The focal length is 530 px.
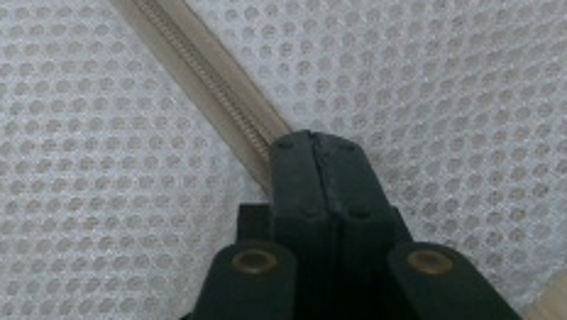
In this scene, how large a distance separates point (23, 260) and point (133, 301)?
33mm

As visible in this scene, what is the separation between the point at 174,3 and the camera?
0.117 meters

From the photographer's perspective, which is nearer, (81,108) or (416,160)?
(416,160)

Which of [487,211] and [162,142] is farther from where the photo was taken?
[162,142]

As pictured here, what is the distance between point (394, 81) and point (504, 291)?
4.7 centimetres

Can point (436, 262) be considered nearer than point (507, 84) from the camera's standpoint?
Yes

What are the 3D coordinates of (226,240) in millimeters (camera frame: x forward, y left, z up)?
(96, 10, -15)

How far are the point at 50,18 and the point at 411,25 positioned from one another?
8.1 cm

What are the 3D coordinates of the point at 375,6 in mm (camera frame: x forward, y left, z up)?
(113, -19, 33)

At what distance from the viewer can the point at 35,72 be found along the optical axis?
11.7cm

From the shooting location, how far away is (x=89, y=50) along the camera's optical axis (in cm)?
11.8

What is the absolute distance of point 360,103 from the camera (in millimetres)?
96

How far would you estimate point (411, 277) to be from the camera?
6.7 cm

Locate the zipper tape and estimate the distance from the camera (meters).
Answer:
[140, 1], 0.118 meters

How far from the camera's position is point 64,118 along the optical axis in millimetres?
116

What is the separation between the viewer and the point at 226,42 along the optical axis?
116mm

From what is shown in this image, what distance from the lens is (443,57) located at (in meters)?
0.112
